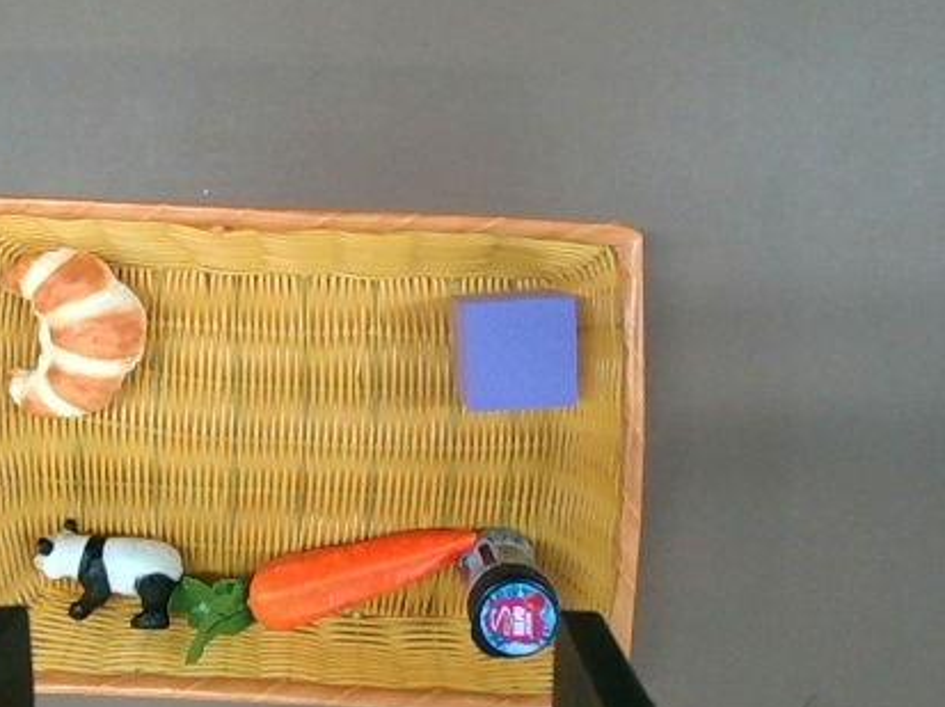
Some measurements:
(1) From the tips of the fingers, how far forward along the approach axis is the purple cube in cm? A rough figure will do.
Solution: 32
(2) Say whether the basket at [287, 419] is less than 80 cm from the pincer tips.
Solution: Yes.
(3) So is the purple cube left of the fingers, or right of them?
Solution: right
(4) Would you say the end effector should go up or down, in its camera view, to point directly at the purple cube?
Solution: up
